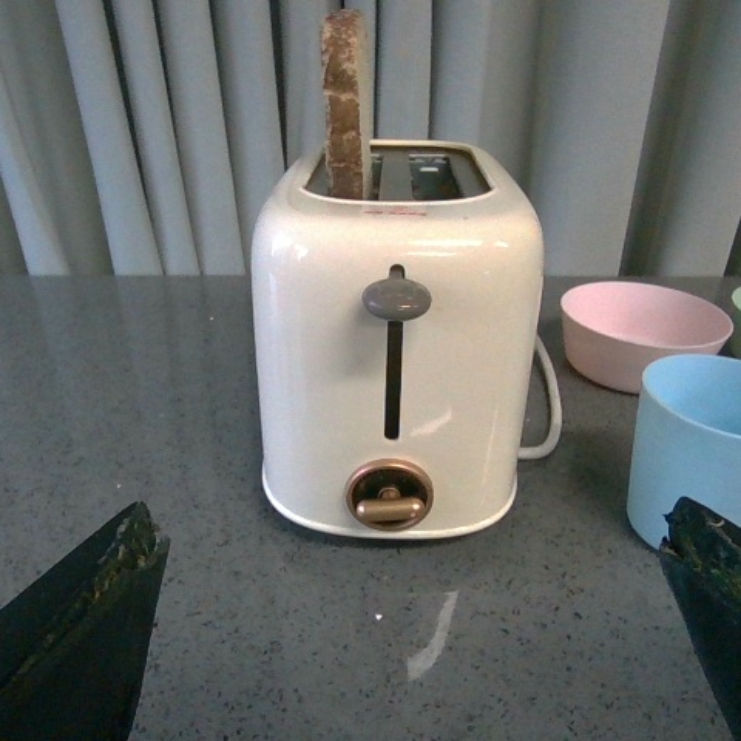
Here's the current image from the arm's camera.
> To bring the toaster horizontally closer to the blue cup, is moving it rightward in the image the wrong way?
no
> One person says the toaster is left of the blue cup in the camera view; another says right. Which word did the mistaken person use: right or left?
right
> If the camera's near clipping plane were pushed steadily outward, which of the toaster or the blue cup would get clipped first?
the toaster
> If the photo were a map with north at the top, would the blue cup be north of the toaster?
no
> If both were the same real size, which would look smaller in the photo: the toaster or the blue cup?
the blue cup
> If someone looks at a mirrored copy of this photo, which side, right or left, should they search for the pale pink round bowl at pixel x=615, y=340?
left
